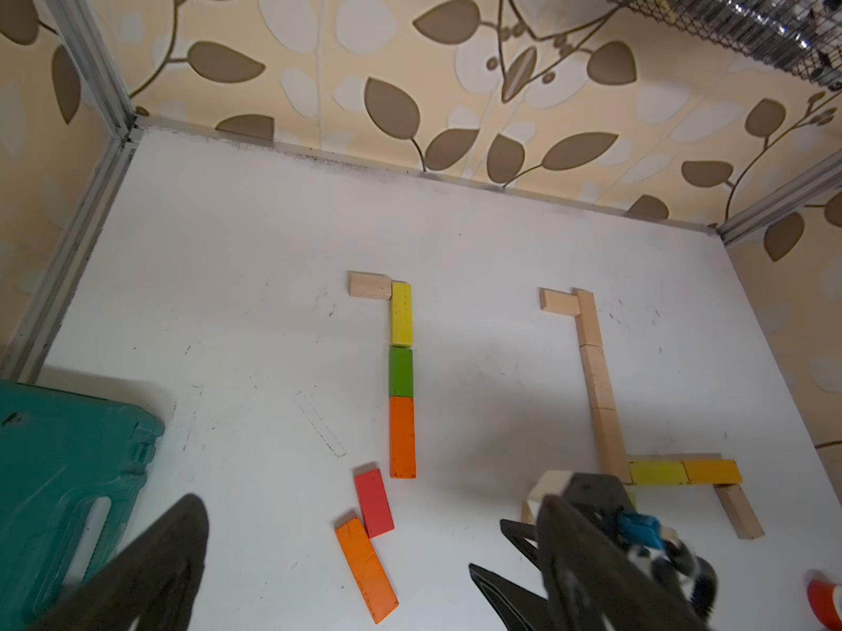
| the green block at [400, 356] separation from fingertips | 15 in. |
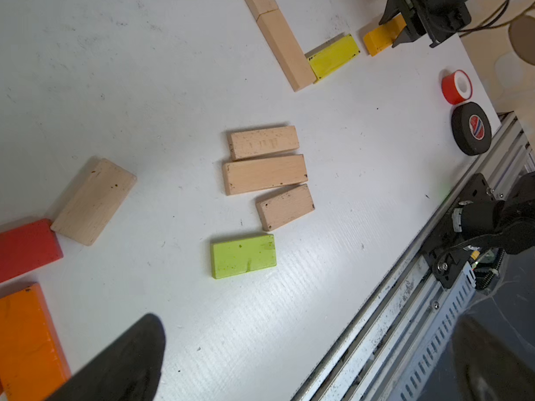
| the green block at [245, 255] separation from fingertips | 7 in. |
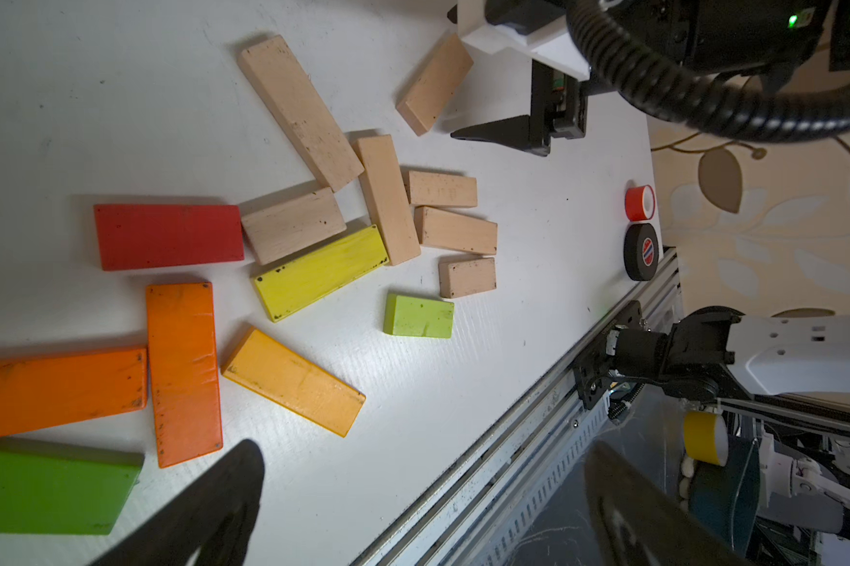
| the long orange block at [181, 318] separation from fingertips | 6 in. |
